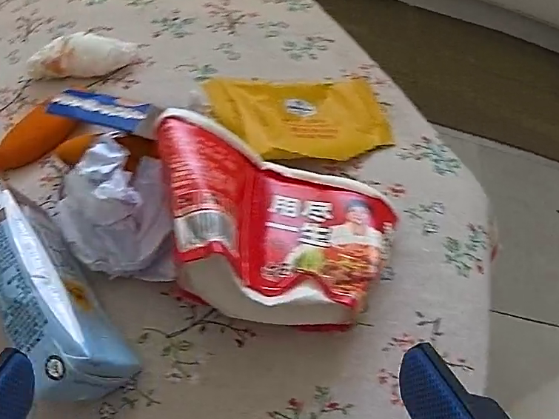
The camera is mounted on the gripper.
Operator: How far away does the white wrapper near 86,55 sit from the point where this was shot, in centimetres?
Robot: ~33.4 cm
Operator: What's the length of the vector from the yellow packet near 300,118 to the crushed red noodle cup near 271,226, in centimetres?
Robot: ~10.3 cm
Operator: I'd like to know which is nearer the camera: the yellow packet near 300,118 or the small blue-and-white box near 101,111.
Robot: The small blue-and-white box
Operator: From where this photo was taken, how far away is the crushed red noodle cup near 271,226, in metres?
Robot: ~0.234 m
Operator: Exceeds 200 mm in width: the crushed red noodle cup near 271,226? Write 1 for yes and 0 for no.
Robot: 0
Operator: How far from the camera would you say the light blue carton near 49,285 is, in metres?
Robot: ~0.194 m
